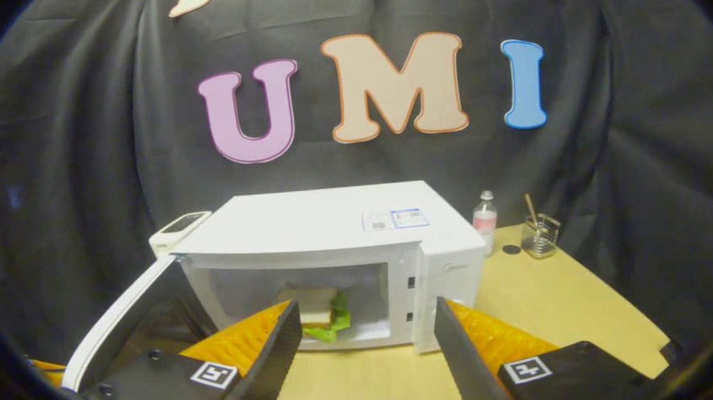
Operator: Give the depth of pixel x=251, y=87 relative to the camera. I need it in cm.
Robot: 62.7 cm
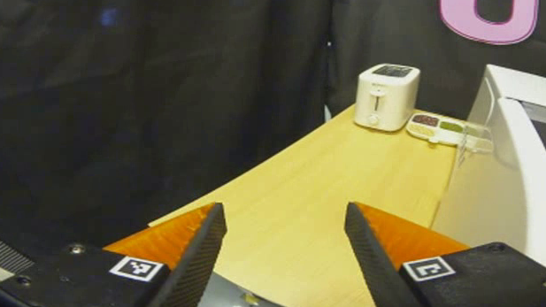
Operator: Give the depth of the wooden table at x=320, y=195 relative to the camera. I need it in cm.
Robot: 43.3 cm
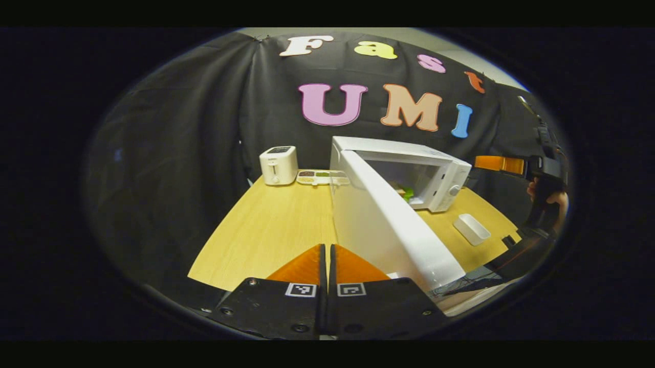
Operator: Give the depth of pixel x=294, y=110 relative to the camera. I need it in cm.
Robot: 69.2 cm
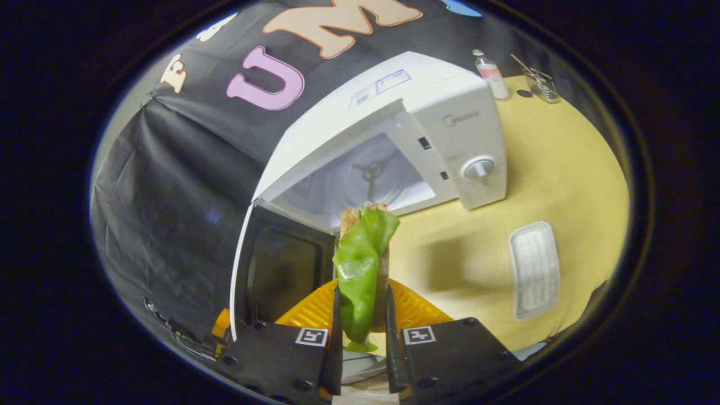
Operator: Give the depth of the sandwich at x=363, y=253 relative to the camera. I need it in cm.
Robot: 11.7 cm
